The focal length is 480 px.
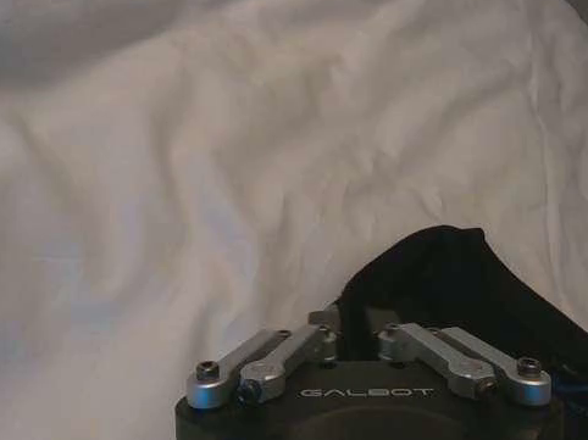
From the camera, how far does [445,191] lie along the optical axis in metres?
0.337

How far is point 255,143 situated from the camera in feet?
0.858

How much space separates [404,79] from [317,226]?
8.26 inches

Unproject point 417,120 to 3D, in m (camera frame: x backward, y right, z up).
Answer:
(-0.375, 0.098, 0.079)

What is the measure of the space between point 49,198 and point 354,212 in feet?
0.497

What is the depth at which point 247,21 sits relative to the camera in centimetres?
34.6

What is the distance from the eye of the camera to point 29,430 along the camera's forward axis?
147mm

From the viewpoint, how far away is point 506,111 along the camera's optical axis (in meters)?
0.468

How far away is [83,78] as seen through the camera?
23.1 cm

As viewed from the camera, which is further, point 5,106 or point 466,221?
point 466,221

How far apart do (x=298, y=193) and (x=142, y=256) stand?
9.3 cm

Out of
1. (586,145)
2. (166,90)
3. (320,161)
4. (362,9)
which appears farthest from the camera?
(586,145)

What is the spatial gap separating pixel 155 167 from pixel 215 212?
0.108 feet

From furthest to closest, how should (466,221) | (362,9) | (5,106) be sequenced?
(362,9)
(466,221)
(5,106)

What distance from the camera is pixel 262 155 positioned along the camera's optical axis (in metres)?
0.259

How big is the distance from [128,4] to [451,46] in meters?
0.347

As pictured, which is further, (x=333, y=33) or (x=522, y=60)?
(x=522, y=60)

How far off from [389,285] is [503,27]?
0.552m

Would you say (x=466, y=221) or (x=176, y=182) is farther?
(x=466, y=221)

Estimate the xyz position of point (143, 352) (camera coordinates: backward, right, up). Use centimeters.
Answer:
(-17.3, -5.2, -4.6)

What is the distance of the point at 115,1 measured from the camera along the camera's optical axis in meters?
0.255

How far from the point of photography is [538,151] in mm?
447

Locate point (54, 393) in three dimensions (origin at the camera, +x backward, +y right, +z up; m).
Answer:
(-0.155, -0.074, -0.054)
